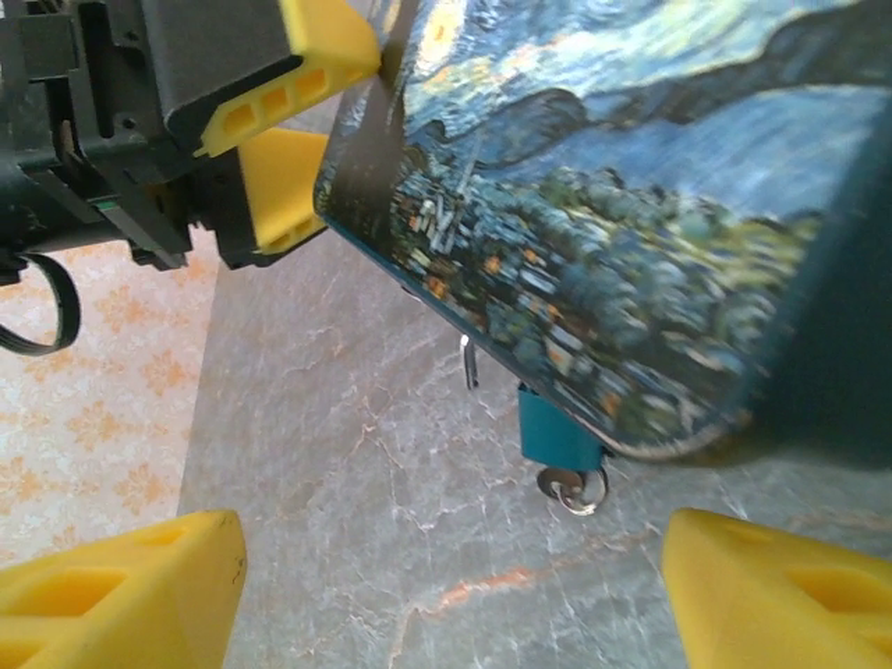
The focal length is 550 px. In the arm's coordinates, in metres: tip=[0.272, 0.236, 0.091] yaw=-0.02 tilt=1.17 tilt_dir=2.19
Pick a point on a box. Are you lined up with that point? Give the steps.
Box: pixel (627, 209)
Spot straight below the gripper: (463, 535)
Offset right in the image ~ 0.042 m
Offset up in the image ~ 0.043 m
Image right, in the arm's axes = (cos(yaw), sin(yaw)) = (cos(-0.02), sin(-0.02)) = (1.000, -0.020)
Image up, in the arm's axes = (-sin(yaw), cos(yaw)) = (0.020, 1.000)
Move = offset right * image right + offset up * image up = 0.042 * (1.000, -0.020) + 0.043 * (0.020, 1.000) = (0.043, 0.042) m
New position = tip + move = (0.272, 0.236) + (0.043, 0.042) = (0.315, 0.278) m
Length of the move = sqrt(0.043**2 + 0.042**2) = 0.060 m
Lined up (within 0.02 m)? 0.060 >= 0.02, so no
